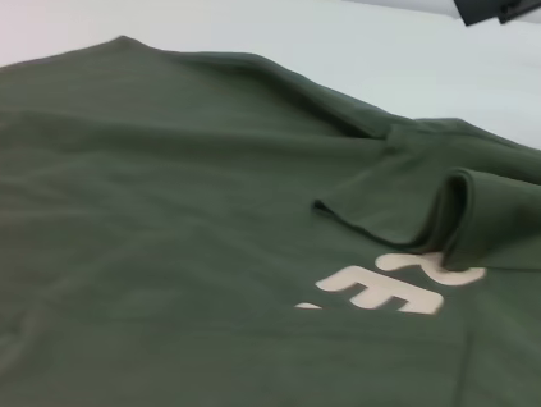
Q: Where along the depth axis is the surface at (258, 300), counting from the camera?
1) 252 mm
2) 500 mm
3) 704 mm
4) 355 mm
A: 4
Q: How much farther than the surface at (422, 344) is the surface at (147, 279) from the camera?
1) 53 mm
2) 110 mm
A: 1
Q: Compute the depth of the surface at (42, 373) in camera coordinates.
1) 182 mm
2) 310 mm
A: 2
Q: Is the surface at (516, 163) nearer the camera than the surface at (42, 143) is?
1) Yes
2) No
A: 1
Q: How far off is the surface at (191, 393) from whoever took this picture?
1) 295 mm
2) 420 mm
A: 1
Q: how far is it the surface at (147, 279) to the surface at (42, 373)
1) 76 mm
2) 129 mm
A: 1
Q: Estimate the real-world distance between the surface at (191, 393) and the surface at (42, 143).
1) 174 mm
2) 943 mm
3) 306 mm
4) 537 mm
A: 3
